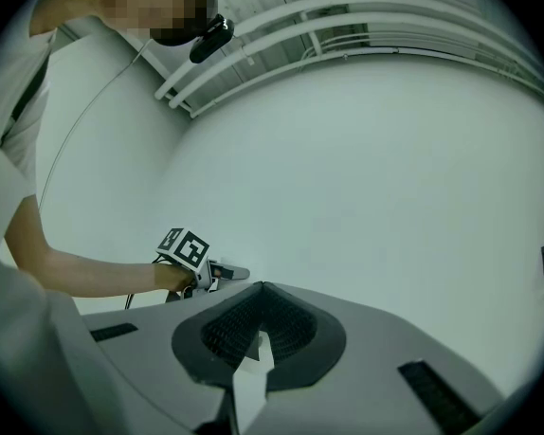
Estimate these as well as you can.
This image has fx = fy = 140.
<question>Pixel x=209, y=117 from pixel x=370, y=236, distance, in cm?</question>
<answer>150.0</answer>
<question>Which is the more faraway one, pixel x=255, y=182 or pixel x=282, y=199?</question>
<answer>pixel x=255, y=182</answer>
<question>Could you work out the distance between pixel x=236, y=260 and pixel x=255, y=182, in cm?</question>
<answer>30.3</answer>
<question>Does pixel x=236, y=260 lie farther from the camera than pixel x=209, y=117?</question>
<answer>No</answer>
